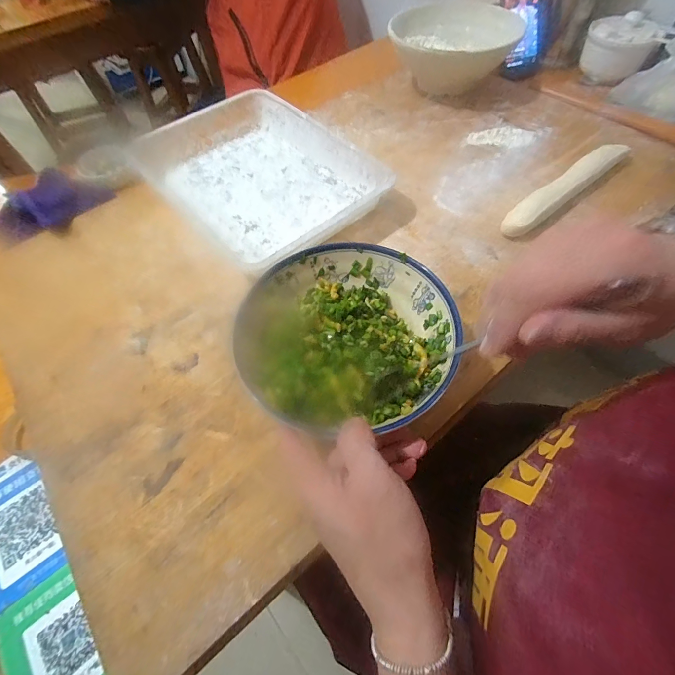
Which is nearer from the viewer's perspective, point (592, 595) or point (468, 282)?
point (592, 595)

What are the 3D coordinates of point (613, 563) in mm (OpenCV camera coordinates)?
(126, 103, 159)

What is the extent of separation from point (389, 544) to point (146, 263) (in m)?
0.43

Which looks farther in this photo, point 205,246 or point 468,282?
point 205,246

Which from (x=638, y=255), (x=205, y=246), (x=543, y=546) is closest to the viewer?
(x=638, y=255)

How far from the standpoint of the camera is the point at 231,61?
3.257ft

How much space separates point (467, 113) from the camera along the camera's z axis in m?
0.59

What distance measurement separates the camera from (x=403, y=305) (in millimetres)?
338

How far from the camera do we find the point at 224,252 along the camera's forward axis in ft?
1.45

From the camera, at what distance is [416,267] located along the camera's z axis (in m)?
0.32

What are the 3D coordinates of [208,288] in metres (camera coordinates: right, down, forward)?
(-0.154, -0.059, 0.415)

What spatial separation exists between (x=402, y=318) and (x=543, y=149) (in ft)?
1.33

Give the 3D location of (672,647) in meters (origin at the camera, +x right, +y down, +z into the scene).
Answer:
(0.131, 0.121, 0.136)

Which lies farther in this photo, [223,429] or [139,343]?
[139,343]

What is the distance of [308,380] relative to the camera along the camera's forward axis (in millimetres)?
264

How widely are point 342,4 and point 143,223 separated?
1228 mm

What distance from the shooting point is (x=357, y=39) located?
124.7 centimetres

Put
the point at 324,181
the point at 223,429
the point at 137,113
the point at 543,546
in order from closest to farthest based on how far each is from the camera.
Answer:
1. the point at 543,546
2. the point at 223,429
3. the point at 324,181
4. the point at 137,113

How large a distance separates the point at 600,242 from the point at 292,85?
2.588 feet

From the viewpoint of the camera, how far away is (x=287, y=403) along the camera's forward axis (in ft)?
0.84

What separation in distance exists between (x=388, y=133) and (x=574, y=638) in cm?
62.2

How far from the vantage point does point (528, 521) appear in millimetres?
196

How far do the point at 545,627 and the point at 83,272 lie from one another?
0.54 m
